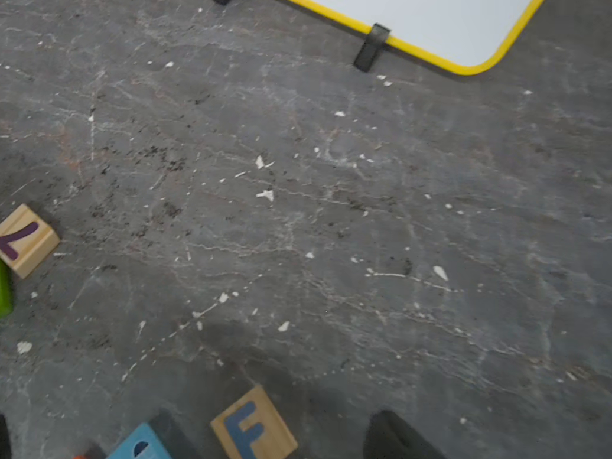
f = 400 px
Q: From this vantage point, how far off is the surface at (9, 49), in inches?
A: 10.4 in.
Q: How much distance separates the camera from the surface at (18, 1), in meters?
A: 0.287 m.
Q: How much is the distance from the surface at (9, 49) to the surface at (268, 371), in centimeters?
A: 30.3 cm.
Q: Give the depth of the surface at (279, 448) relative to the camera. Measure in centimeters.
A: 19.3 cm.
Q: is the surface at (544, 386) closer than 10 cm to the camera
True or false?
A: False.
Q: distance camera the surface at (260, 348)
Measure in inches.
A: 8.8 in.
